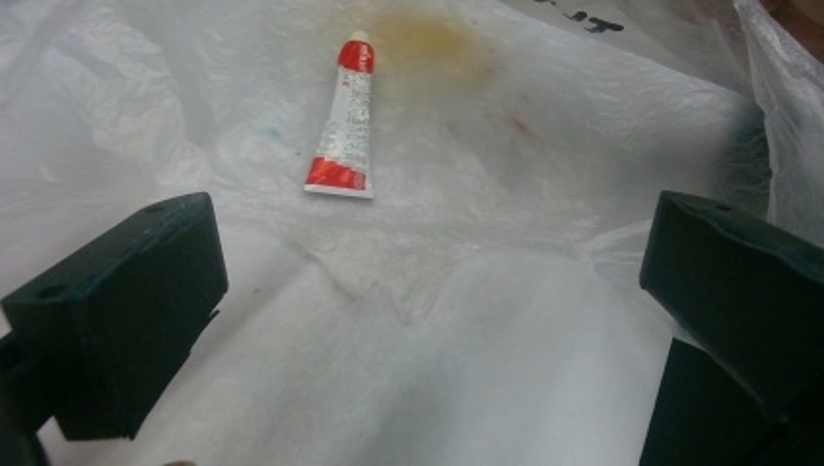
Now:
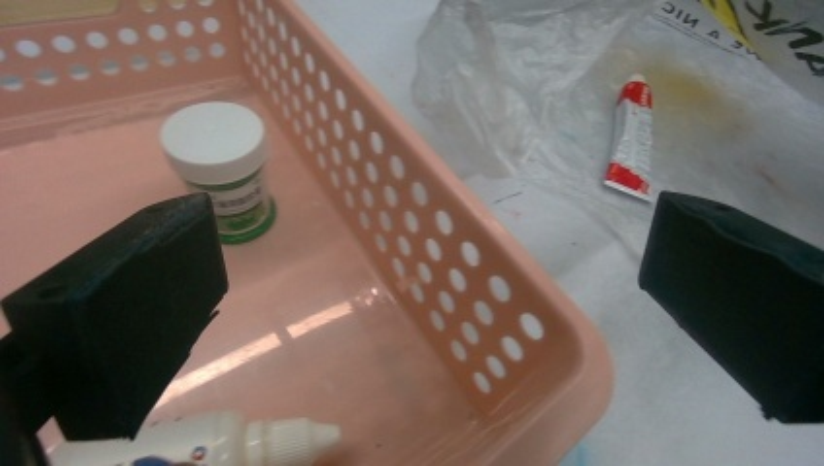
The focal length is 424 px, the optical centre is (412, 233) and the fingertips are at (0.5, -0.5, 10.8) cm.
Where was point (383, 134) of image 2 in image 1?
out of view
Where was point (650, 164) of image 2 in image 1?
[365, 146]
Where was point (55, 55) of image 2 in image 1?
out of view
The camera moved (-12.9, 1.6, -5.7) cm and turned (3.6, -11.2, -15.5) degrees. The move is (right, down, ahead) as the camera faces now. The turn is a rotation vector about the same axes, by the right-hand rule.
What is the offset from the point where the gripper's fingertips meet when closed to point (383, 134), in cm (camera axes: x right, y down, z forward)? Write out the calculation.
In image 1: out of view, so can't triangulate
Depth by eye: about 16.0 cm
Right of the camera = (x - centre x) * depth / focal length = (383 - 412) * 16.0 / 424 = -1.1 cm
Down from the camera = (y - centre y) * depth / focal length = (134 - 233) * 16.0 / 424 = -3.7 cm
Offset = (right, down, depth) - fingertips = (-1.1, -3.7, 16.0) - (0.5, -0.5, 10.8) = (-1.6, -3.2, 5.2) cm
If I closed now, would that point be between the fingertips? no
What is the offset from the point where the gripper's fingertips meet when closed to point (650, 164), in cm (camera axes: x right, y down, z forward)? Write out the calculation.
In image 1: (365, 146)
Lens distortion: small
Corrected for the turn = (365, 146) rotated by (-3.6, 11.2, 15.5) degrees = (468, 175)
Disparity in x = 468 - 650 = -182 px
Pixels from centre = 468 - 412 = 56 px
Depth = (focal length * move right - pixels from centre * move ahead) / disparity = (424 * (-12.9) - 56 * (-5.7)) / (-182) = (-5469.6 - (-319.2)) / (-182) = -5150.4 / (-182) = 28.3 cm
Right of the camera = (x - centre x) * depth / focal length = (650 - 412) * 28.3 / 424 = 15.9 cm
Down from the camera = (y - centre y) * depth / focal length = (164 - 233) * 28.3 / 424 = -4.6 cm
Offset = (right, down, depth) - fingertips = (15.9, -4.6, 28.3) - (0.5, -0.5, 10.8) = (15.4, -4.1, 17.5) cm
If I closed now, would that point be between the fingertips? no
